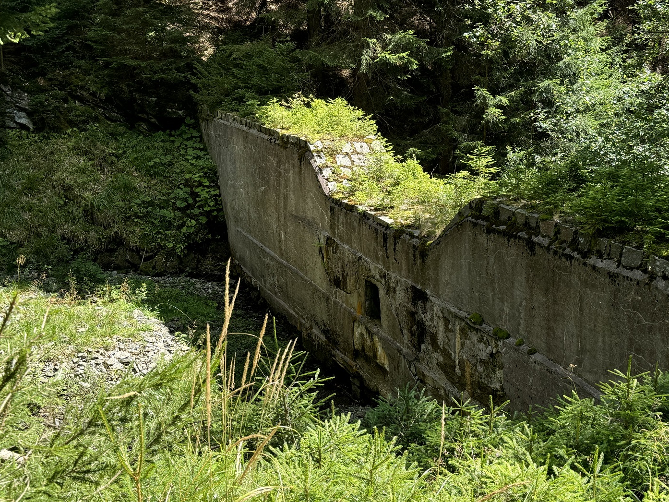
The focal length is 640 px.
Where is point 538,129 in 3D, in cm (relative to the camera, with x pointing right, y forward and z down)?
(423, 1337, -251)

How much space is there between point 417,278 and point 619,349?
2812 mm

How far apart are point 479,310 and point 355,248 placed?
248 cm

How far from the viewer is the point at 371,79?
596 inches

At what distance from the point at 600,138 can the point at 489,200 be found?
5.08m

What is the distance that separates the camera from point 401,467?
309cm

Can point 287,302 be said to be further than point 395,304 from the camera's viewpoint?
Yes

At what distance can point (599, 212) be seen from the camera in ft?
17.2

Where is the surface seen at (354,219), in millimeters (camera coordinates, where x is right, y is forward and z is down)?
(264, 8525, -414)

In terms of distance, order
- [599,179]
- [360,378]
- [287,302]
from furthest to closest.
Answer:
[287,302] > [360,378] > [599,179]

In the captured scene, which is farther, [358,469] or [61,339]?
[61,339]

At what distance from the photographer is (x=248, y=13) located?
1867 centimetres

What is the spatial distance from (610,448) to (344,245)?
575 centimetres

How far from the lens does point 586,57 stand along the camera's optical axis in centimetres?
1311

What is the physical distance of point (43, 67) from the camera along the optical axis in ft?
54.6

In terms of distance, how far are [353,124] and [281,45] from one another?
4969mm

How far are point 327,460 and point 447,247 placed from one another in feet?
13.3

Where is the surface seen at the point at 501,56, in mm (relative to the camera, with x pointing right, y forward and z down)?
(3544, 13728, -4121)

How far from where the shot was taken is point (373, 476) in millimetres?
2757

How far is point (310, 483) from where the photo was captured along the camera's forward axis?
2745mm

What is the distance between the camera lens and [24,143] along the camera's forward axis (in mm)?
14827

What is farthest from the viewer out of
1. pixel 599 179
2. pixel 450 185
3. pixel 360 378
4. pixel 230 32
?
pixel 230 32

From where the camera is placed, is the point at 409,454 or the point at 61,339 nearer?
the point at 409,454
